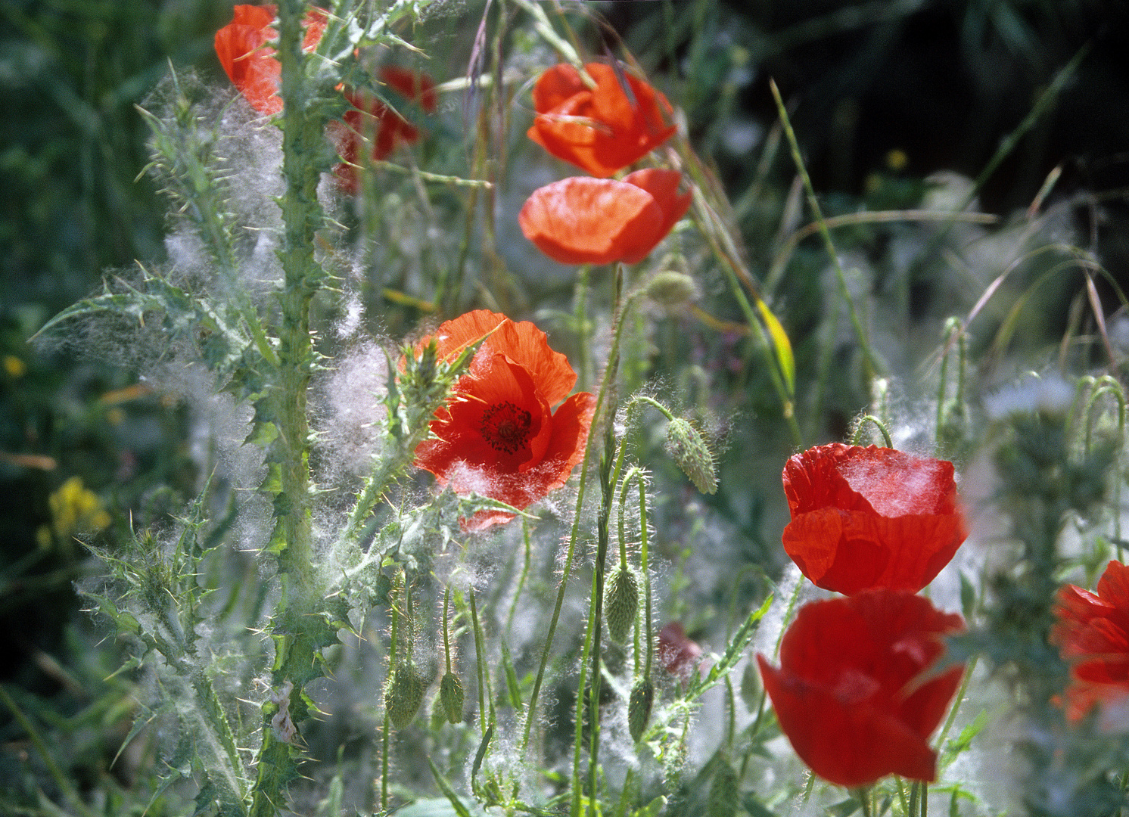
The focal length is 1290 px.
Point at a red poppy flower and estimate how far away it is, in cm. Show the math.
Location: (506, 415)
Opposite edges: (504, 316), (508, 519)
Apparent size = sqrt((508 - 504)^2 + (519 - 316)^2) = 203 px
Physical size: about 5.8 cm
Depth = focal length * physical size / apparent size = 1290 * 5.8 / 203 = 36.9 cm
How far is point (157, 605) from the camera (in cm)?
34.2
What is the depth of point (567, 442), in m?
0.362
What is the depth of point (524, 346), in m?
0.367
